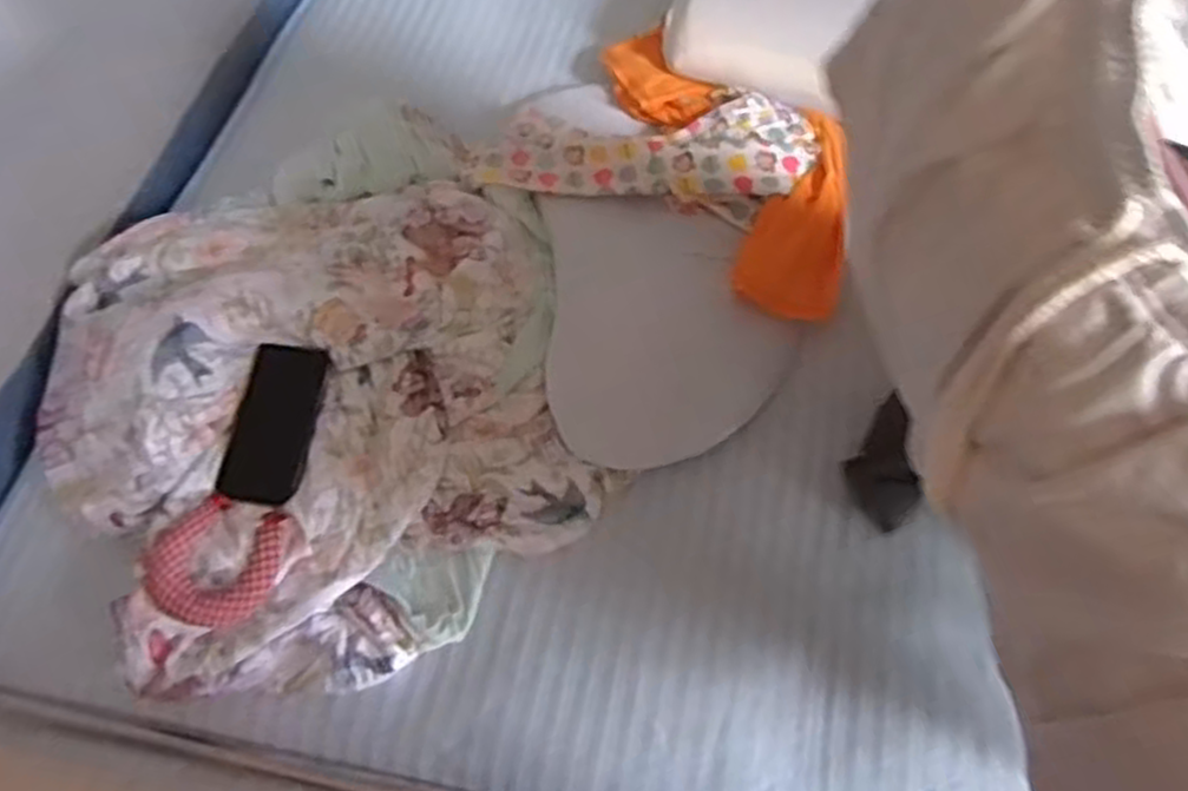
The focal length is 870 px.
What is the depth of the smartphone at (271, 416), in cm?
88.5
